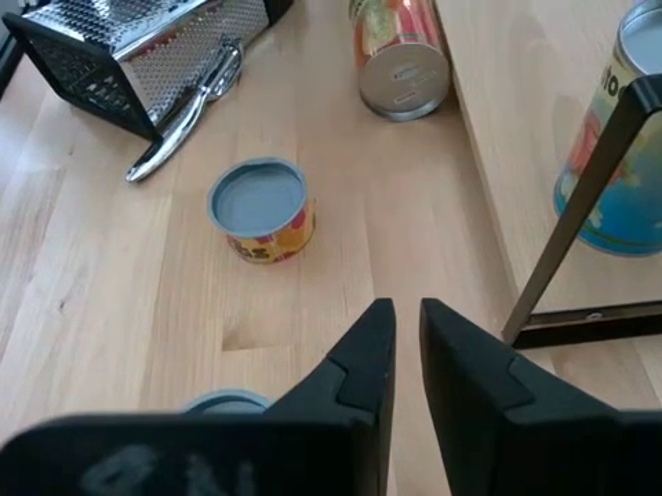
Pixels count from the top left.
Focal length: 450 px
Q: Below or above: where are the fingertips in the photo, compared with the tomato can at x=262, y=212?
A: below
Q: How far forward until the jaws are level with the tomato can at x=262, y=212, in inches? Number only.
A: 7.1
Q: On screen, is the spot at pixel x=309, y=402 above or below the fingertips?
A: below
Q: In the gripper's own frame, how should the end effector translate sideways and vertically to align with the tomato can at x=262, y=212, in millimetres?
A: left by 79; down by 24
